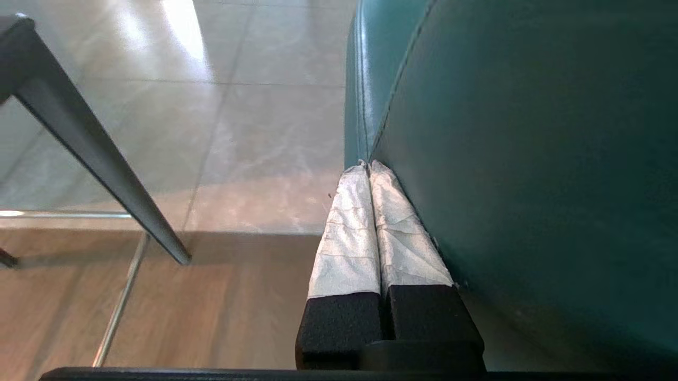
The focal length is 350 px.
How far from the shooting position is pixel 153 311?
0.70 meters

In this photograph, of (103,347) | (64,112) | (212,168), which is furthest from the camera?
(212,168)

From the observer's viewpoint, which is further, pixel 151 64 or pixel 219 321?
pixel 151 64

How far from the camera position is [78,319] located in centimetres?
69.0

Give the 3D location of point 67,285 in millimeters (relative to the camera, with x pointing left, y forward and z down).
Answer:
(594, 730, 197)

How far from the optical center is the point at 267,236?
2.707 feet

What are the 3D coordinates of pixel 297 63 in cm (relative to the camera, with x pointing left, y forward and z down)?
(15.7, 125.3, -48.3)

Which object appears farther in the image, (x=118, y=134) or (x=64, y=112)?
(x=118, y=134)

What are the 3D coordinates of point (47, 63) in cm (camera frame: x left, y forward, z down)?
(32.4, 37.2, -14.5)

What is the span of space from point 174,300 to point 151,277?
0.08 meters

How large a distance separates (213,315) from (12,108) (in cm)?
91.3

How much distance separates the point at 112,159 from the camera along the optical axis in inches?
19.54

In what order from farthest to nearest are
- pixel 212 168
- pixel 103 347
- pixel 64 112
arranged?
pixel 212 168 > pixel 103 347 > pixel 64 112

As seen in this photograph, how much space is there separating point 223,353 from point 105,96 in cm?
92.8

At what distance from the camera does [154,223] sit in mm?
633

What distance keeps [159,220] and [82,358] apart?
1.009 feet

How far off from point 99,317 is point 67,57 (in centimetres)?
101.1

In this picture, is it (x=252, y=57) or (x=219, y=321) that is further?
(x=252, y=57)

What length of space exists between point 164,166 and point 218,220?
0.802ft

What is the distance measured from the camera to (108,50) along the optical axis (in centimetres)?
122.9

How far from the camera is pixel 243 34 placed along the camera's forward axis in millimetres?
1341

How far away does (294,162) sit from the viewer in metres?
0.98

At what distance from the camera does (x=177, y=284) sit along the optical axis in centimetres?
74.0
